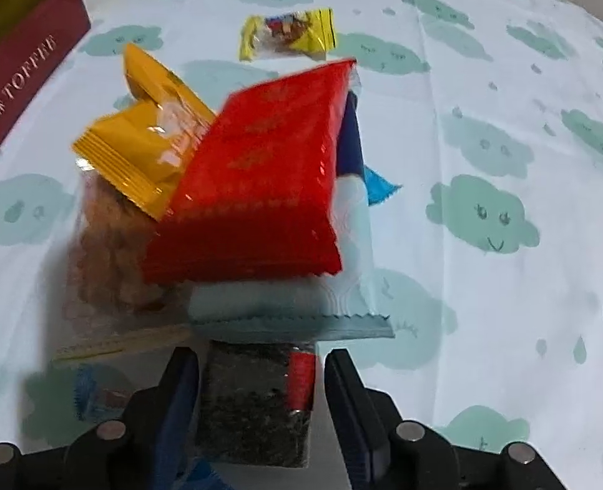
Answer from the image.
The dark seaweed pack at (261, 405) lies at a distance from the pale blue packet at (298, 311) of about three centimetres.
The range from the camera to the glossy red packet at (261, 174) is eleven centimetres.
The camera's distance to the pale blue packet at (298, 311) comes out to eleven centimetres.
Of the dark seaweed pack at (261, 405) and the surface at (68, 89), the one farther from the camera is the surface at (68, 89).
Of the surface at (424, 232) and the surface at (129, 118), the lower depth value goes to the surface at (129, 118).
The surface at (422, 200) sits eighteen centimetres from the camera.
